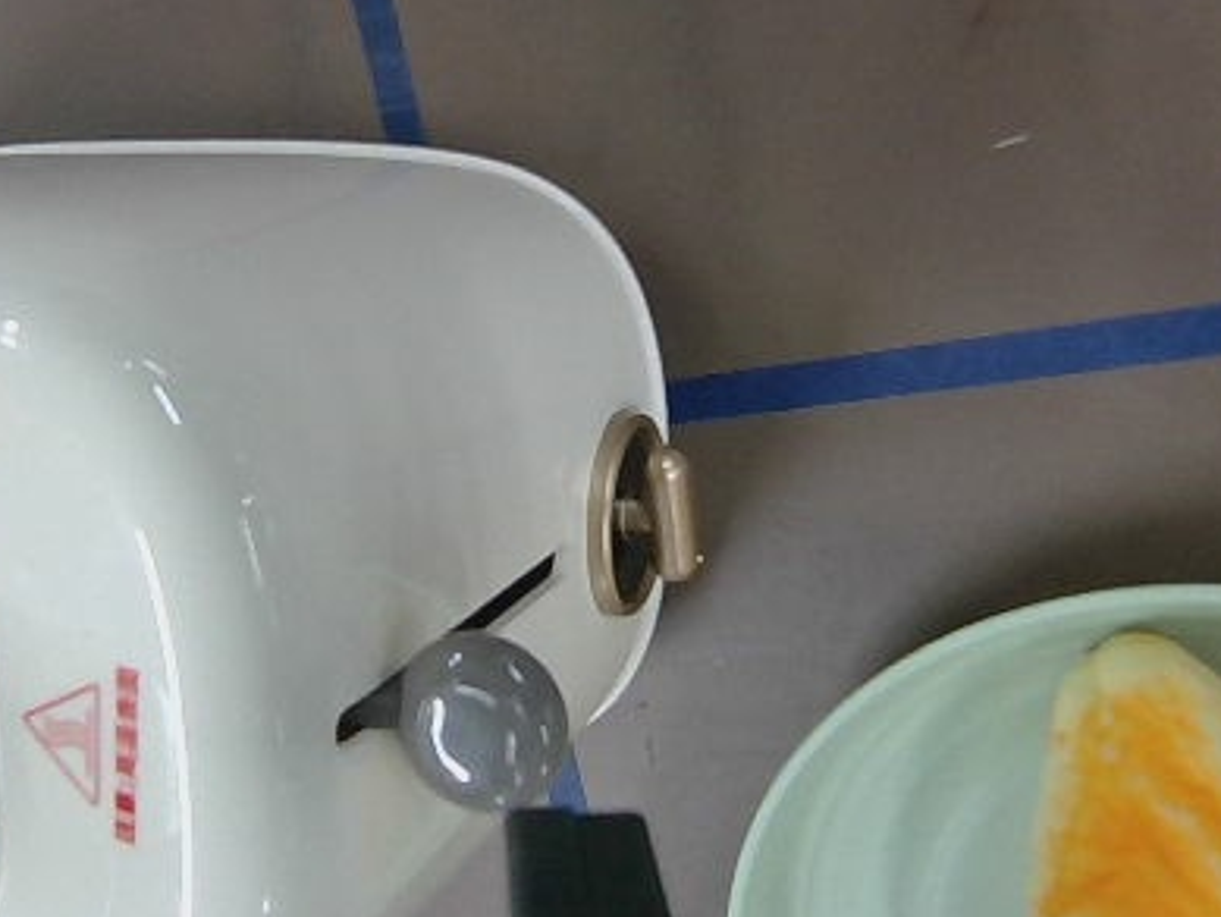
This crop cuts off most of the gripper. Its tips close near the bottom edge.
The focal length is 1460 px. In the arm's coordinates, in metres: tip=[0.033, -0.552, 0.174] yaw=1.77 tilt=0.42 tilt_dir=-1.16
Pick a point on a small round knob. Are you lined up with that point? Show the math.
Small round knob: pixel (484, 733)
Spot straight below the gripper: (840, 494)
Error right in the picture ~ -0.021 m
Error up in the picture ~ 0.005 m (measured in the arm's xy plane; from this camera angle, the point appears below the landing spot)
Picture right, in the arm's axes = (cos(yaw), sin(yaw)) = (cos(1.77), sin(1.77)) = (-0.198, 0.980)
Picture up, in the arm's axes = (-sin(yaw), cos(yaw)) = (-0.980, -0.198)
Move = error right * picture right + error up * picture up = -0.021 * (-0.198, 0.980) + 0.005 * (-0.980, -0.198) = (-0.001, -0.022) m
Goal = tip + move = (0.033, -0.552) + (-0.001, -0.022) = (0.032, -0.574) m
Length of the move = sqrt((-0.001)**2 + (-0.022)**2) = 0.022 m
Lined up (within 0.02 m)? 0.022 >= 0.02, so no
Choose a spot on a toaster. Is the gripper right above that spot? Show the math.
Toaster: pixel (45, 789)
Spot straight below the gripper: (840, 494)
Error right in the picture ~ -0.077 m
Error up in the picture ~ -0.004 m
Picture right, in the arm's axes = (cos(yaw), sin(yaw)) = (cos(1.77), sin(1.77)) = (-0.198, 0.980)
Picture up, in the arm's axes = (-sin(yaw), cos(yaw)) = (-0.980, -0.198)
Move = error right * picture right + error up * picture up = -0.077 * (-0.198, 0.980) + (-0.004) * (-0.980, -0.198) = (0.019, -0.075) m
Goal = tip + move = (0.033, -0.552) + (0.019, -0.075) = (0.052, -0.627) m
Length of the move = sqrt(0.019**2 + (-0.075)**2) = 0.077 m
Lined up (within 0.02 m)? 0.077 >= 0.02, so no
